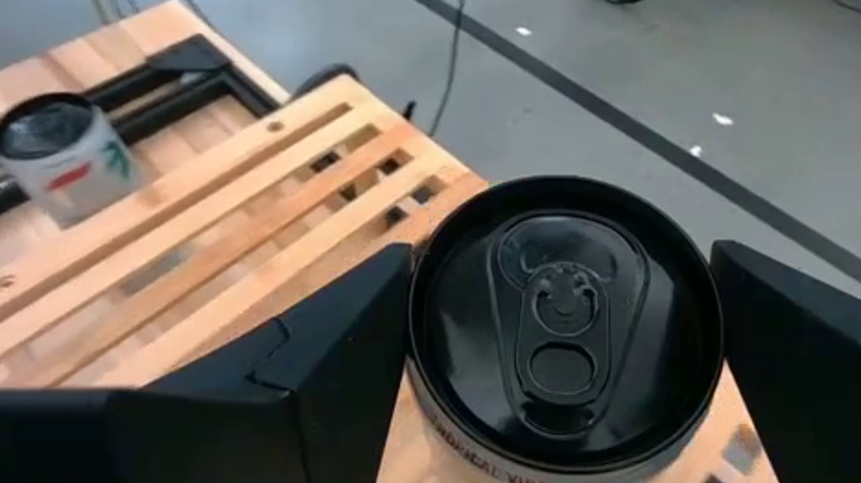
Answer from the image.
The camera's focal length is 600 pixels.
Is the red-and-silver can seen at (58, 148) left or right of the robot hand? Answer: Left.
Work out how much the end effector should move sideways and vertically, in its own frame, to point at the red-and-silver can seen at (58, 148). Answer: Left by 273 millimeters / down by 55 millimeters.
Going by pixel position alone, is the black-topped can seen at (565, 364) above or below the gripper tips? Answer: Below.
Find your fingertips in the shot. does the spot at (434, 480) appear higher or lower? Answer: Lower.
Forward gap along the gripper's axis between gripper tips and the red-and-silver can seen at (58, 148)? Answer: 224 millimeters.
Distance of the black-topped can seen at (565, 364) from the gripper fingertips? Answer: 19 millimeters.
